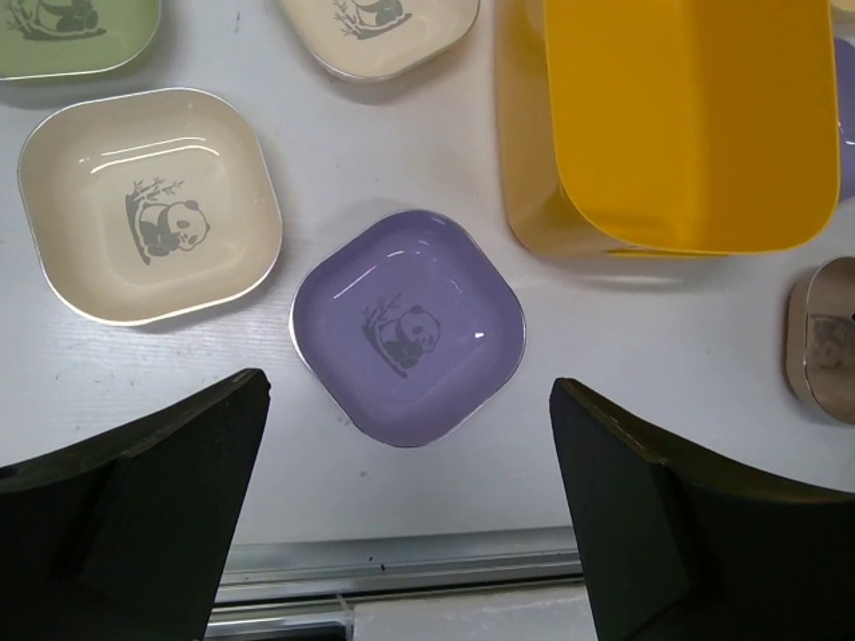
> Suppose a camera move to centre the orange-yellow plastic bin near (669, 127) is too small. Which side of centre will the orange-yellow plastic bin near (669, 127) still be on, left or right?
Right.
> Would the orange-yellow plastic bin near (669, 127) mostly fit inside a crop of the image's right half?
Yes.
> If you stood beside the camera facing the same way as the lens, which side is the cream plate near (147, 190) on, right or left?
Left.
